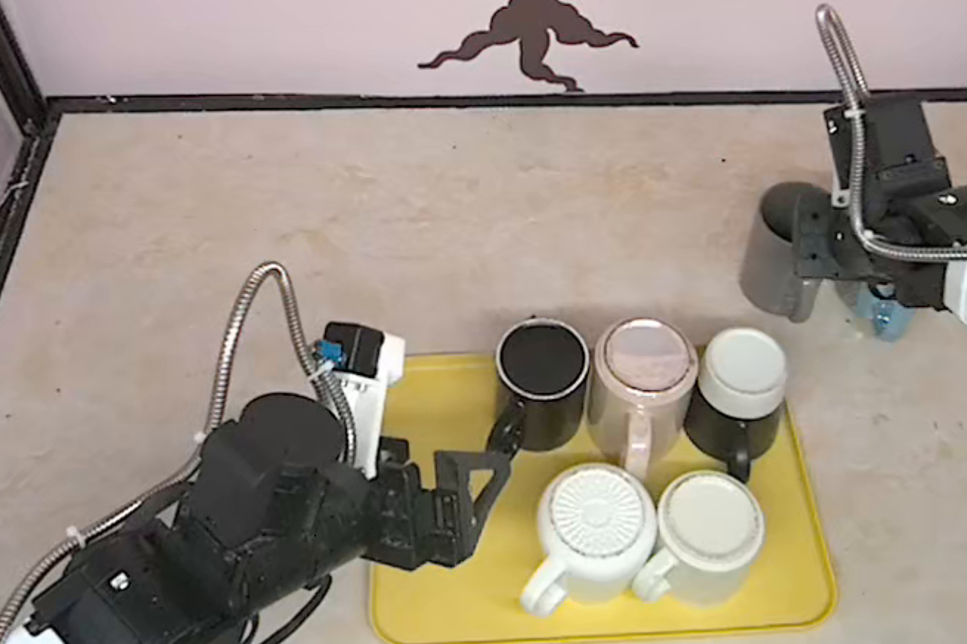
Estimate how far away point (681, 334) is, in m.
0.895
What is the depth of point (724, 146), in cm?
119.5
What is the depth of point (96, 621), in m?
0.522
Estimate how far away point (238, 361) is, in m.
0.539
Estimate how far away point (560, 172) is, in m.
1.169
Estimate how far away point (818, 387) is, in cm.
99.9
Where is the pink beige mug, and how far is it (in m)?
(645, 377), 0.854 m
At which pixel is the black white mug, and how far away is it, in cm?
(734, 415), 90.1 cm
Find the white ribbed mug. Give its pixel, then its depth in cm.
(597, 528), 82.2 cm
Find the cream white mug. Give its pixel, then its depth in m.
(710, 520), 0.839 m
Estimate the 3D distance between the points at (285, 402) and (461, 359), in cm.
44.7
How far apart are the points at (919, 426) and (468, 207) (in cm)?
48.9
